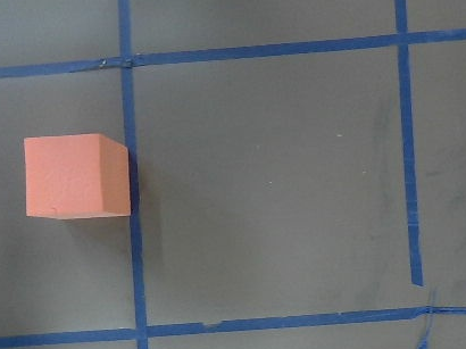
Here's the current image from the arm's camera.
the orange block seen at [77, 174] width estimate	8 centimeters
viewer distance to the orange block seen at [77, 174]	41 centimeters
